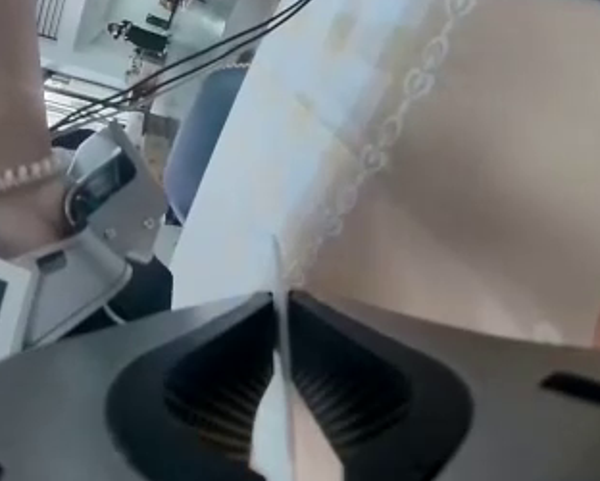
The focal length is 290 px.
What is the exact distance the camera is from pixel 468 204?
129mm

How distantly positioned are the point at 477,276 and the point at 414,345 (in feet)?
0.24

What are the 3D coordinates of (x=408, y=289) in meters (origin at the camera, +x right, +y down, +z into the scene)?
(0.059, 0.028, 0.160)

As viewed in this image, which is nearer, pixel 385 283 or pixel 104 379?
pixel 104 379

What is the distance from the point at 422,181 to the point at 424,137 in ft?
0.08

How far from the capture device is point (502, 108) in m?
0.11

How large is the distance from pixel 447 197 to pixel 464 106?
4.6 centimetres

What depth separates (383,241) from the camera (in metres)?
0.17

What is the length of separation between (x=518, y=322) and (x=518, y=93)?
3.89 inches

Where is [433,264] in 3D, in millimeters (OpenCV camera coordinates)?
(68, 15, 147)

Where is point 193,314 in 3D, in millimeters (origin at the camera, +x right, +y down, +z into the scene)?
(-33, 24, 91)

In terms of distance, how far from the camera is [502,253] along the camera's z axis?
0.12 meters

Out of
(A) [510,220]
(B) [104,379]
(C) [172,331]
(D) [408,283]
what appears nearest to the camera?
(B) [104,379]

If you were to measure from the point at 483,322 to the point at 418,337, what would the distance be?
0.07 metres

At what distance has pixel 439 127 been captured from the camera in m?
0.14

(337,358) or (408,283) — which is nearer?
(337,358)

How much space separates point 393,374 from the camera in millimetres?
69

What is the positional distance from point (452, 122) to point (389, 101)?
0.05 meters

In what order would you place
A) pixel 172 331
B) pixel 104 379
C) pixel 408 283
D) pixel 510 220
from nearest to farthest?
1. pixel 104 379
2. pixel 172 331
3. pixel 510 220
4. pixel 408 283

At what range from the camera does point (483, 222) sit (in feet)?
0.41

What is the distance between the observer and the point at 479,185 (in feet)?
0.40

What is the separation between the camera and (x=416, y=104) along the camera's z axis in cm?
14.8
